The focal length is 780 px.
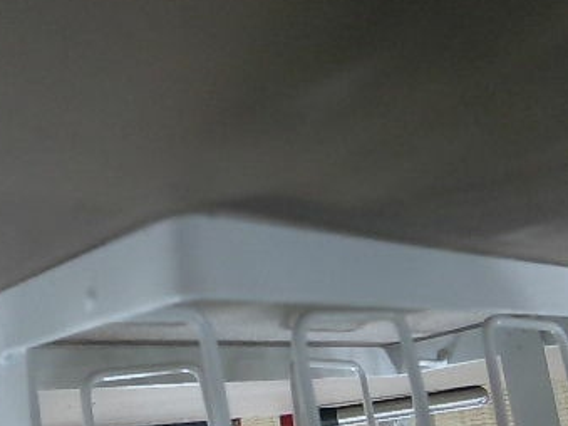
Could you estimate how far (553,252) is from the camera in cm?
20.2

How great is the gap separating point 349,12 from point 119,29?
0.02m

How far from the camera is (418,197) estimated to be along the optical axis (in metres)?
0.14

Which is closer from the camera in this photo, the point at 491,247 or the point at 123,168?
the point at 123,168

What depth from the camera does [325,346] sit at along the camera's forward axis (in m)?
0.33

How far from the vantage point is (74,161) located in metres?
0.10

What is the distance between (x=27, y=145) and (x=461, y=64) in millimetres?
53

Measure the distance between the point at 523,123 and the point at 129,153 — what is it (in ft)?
0.18

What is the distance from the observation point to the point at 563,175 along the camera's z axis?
0.14 meters

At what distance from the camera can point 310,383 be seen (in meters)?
0.17

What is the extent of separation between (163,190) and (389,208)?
0.150 ft

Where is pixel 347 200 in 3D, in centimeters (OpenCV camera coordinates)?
(1.1, -0.2, 13.6)

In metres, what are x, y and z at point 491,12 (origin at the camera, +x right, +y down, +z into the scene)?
(0.021, -0.020, 0.082)

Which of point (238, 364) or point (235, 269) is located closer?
point (235, 269)

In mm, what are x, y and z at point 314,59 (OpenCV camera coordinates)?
(3, -16, 86)

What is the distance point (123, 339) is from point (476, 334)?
16.2cm

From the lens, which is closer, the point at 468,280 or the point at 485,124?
the point at 485,124

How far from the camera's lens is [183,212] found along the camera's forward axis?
0.13 meters

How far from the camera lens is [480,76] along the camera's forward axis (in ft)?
0.31

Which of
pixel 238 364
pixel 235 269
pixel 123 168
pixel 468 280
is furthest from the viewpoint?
pixel 238 364

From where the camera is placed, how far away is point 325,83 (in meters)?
0.09

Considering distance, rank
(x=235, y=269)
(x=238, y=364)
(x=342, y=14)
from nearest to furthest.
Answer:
(x=342, y=14) < (x=235, y=269) < (x=238, y=364)

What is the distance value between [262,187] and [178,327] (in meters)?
0.12
